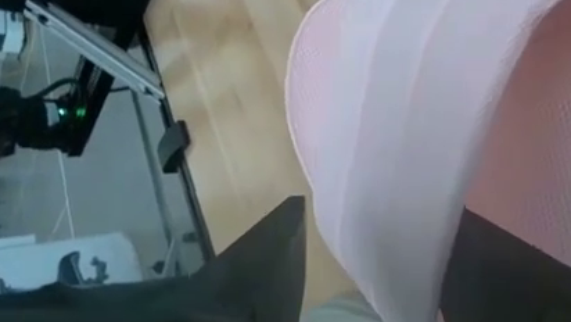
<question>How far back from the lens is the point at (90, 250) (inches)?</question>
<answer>89.2 inches.</answer>
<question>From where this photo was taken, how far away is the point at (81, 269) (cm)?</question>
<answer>211.1 centimetres.</answer>
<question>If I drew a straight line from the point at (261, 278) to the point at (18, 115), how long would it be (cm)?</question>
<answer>65.1 centimetres.</answer>
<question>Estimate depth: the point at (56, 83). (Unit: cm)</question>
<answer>63.1 centimetres.</answer>
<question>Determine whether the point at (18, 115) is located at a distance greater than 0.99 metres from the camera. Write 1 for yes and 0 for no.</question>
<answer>0</answer>
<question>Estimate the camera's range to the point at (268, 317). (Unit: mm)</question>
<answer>66 millimetres.</answer>
